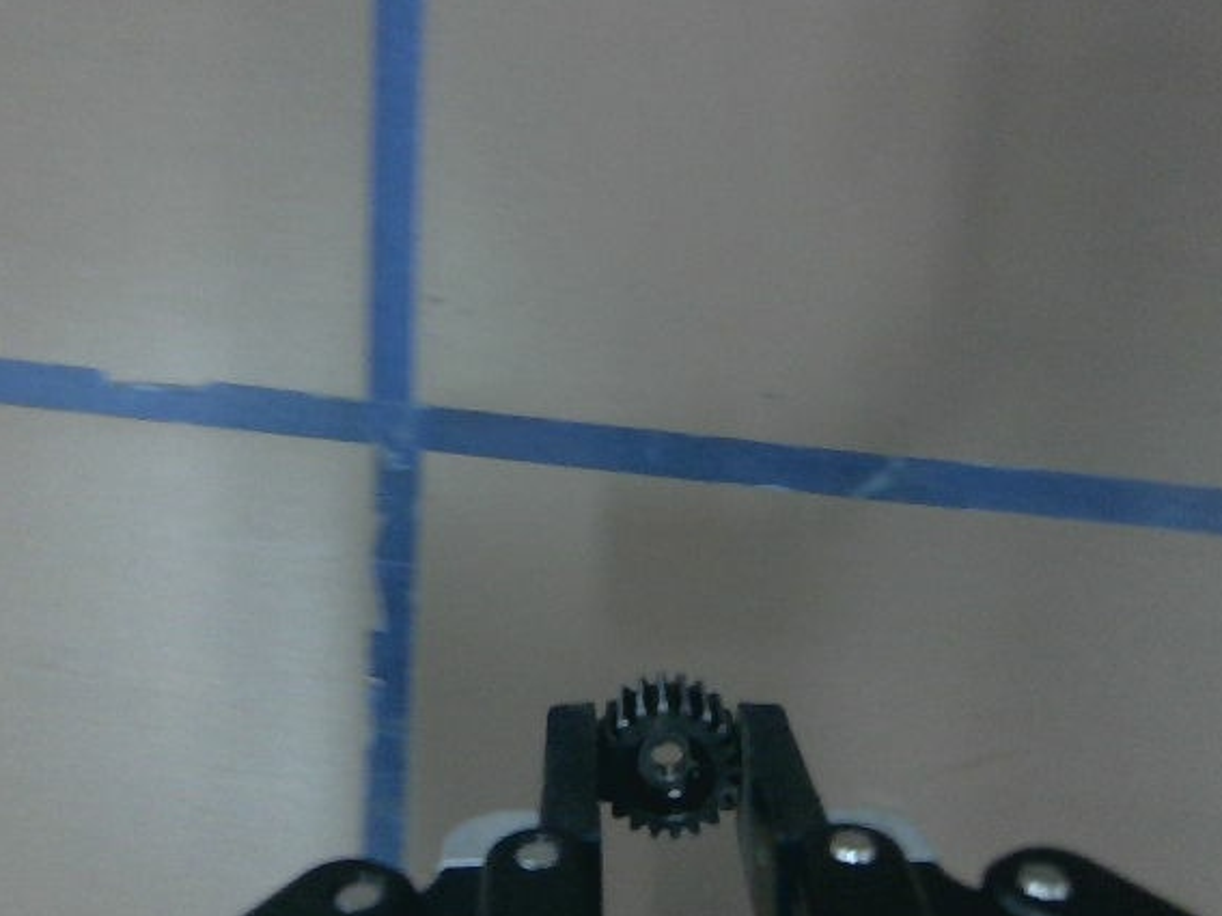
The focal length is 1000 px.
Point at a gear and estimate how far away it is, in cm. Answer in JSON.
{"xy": [671, 748], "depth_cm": 14.2}
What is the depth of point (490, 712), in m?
0.23
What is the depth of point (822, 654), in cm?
22.1
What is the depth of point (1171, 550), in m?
0.21
